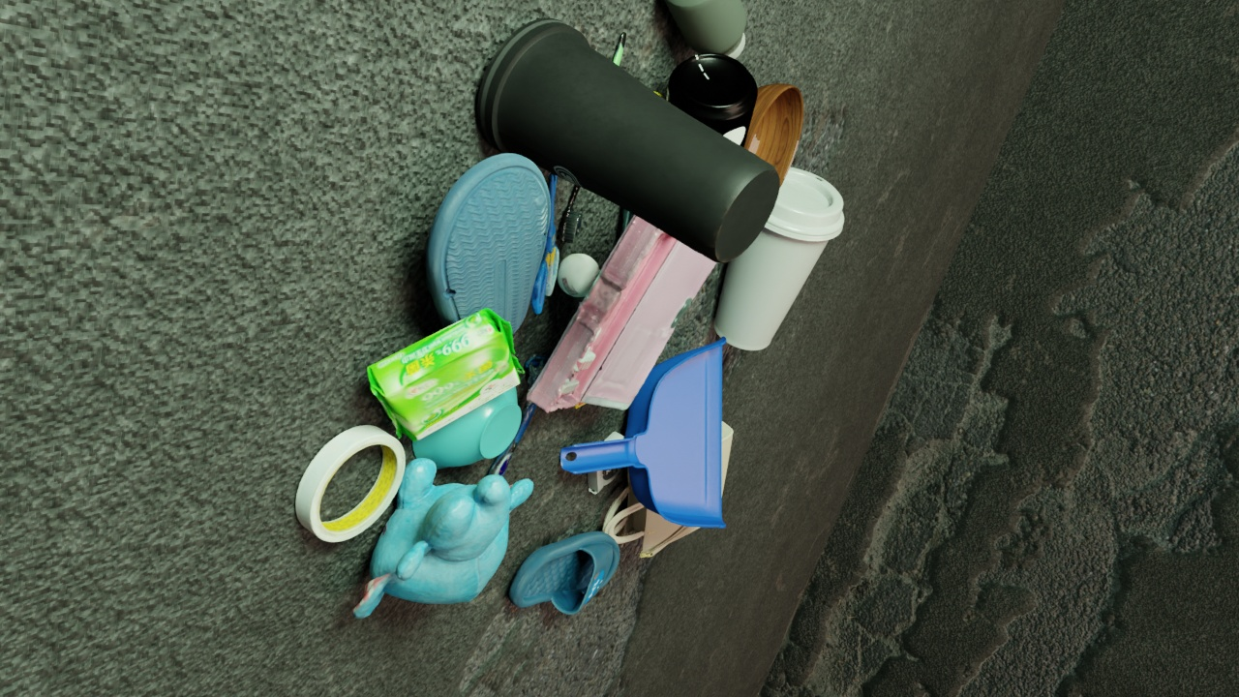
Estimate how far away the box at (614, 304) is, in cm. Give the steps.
Edge pixels: (657, 228), (545, 412)
Actual size across the line of sight ≈ 20.8 cm
Size in pixels = √((657 − 545)² + (412 − 228)²) = 215 px
Focal length ≈ 890 px
Depth = focal length × actual size ÷ size in pixels = 890 × 20.8 ÷ 215 = 86.1 cm
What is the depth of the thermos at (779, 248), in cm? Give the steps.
Edge pixels: (827, 181), (726, 342)
Actual size across the line of sight ≈ 24.2 cm
Size in pixels = √((827 − 726)² + (342 − 181)²) = 190 px
Depth = focal length × actual size ÷ size in pixels = 890 × 24.2 ÷ 190 = 113.4 cm
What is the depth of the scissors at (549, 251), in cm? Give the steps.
Edge pixels: (557, 175), (536, 314)
Actual size across the line of sight ≈ 12.1 cm
Size in pixels = √((557 − 536)² + (314 − 175)²) = 141 px
Depth = focal length × actual size ÷ size in pixels = 890 × 12.1 ÷ 141 = 76.4 cm
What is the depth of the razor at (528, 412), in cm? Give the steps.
Edge pixels: (540, 355), (500, 475)
Actual size across the line of sight ≈ 12.4 cm
Size in pixels = √((540 − 500)² + (475 − 355)²) = 126 px
Depth = focal length × actual size ÷ size in pixels = 890 × 12.4 ÷ 126 = 87.6 cm
